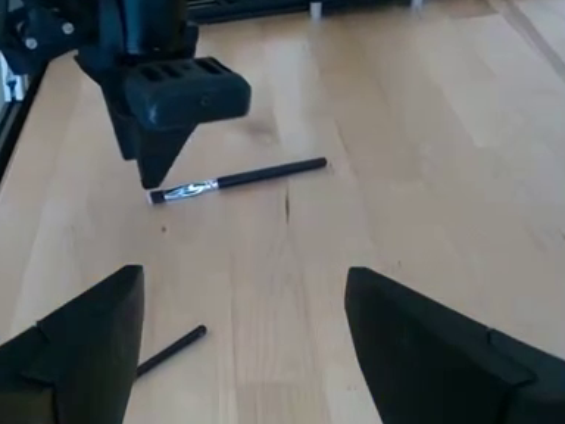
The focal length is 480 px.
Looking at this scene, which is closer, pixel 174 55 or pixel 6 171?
pixel 174 55

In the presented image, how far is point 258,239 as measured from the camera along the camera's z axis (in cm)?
32.4

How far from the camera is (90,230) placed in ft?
1.085

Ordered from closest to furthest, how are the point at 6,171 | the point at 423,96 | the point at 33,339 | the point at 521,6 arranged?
the point at 33,339
the point at 6,171
the point at 423,96
the point at 521,6

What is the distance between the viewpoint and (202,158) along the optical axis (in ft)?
1.242

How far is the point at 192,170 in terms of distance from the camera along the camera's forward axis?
14.61 inches

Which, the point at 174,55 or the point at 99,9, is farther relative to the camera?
the point at 174,55

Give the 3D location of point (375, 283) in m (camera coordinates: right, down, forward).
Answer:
(0.018, 0.014, 0.099)

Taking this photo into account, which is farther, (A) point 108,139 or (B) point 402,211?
(A) point 108,139

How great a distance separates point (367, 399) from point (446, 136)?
0.220 metres

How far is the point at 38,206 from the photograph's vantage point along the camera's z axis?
0.347 meters

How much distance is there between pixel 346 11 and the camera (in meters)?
0.528

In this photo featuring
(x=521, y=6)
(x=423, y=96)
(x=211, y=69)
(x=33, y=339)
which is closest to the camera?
(x=33, y=339)

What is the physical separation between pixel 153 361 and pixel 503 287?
8.08 inches

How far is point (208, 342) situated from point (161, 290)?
0.048 meters

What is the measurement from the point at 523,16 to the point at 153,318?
0.456 m

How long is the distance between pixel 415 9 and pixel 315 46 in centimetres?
12.2

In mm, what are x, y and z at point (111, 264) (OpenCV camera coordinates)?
(-116, 36, 310)

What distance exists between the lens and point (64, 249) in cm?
32.0

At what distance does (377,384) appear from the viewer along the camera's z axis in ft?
0.316

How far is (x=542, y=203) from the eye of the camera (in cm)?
34.1

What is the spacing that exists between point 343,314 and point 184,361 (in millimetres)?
95

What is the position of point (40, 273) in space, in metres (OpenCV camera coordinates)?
(-0.166, 0.042, 0.306)
